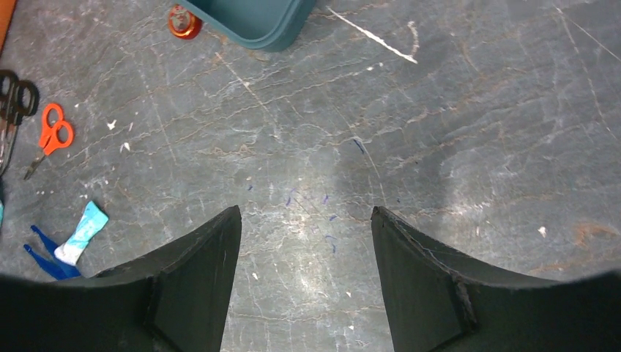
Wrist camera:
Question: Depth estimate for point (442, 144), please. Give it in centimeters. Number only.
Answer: 19.1

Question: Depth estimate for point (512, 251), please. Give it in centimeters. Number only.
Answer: 18.4

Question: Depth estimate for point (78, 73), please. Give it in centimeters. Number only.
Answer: 28.5

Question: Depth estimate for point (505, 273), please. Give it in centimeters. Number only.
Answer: 7.4

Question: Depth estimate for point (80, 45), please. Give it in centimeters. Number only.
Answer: 28.2

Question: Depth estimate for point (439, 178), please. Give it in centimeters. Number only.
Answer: 19.3

